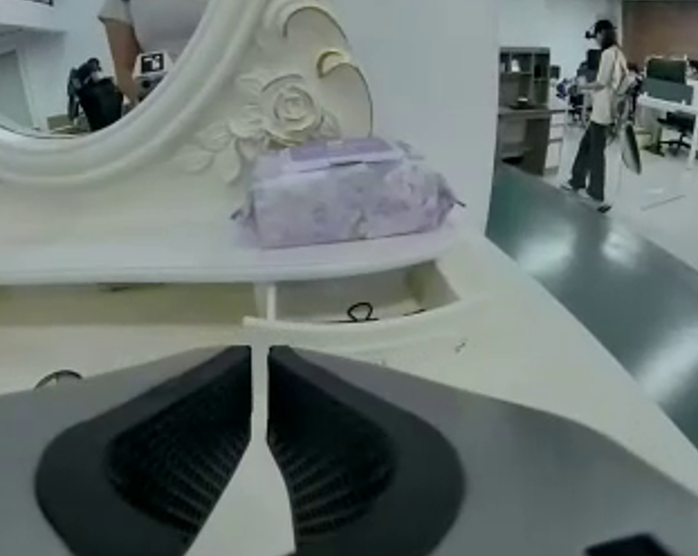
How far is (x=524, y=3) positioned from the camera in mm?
2802

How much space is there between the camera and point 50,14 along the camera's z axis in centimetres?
221.2

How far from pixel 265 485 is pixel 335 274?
15.1 centimetres

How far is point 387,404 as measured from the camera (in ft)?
0.251

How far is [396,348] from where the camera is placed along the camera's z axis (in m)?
0.238

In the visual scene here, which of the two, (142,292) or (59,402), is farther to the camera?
(142,292)

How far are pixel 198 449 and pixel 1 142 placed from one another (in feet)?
1.319

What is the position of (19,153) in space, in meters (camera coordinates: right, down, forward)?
(-0.347, -0.113, 0.235)

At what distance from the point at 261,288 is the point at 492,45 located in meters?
0.392

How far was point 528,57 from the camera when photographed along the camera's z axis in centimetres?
304.4

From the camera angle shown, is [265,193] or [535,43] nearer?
[265,193]

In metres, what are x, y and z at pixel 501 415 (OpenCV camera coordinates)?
(0.033, 0.030, 0.074)

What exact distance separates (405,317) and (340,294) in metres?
0.114

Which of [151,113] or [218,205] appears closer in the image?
[151,113]

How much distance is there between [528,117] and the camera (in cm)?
318.9

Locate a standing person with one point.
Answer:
(600,113)

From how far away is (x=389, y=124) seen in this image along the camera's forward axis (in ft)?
1.214

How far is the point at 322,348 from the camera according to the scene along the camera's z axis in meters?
0.229
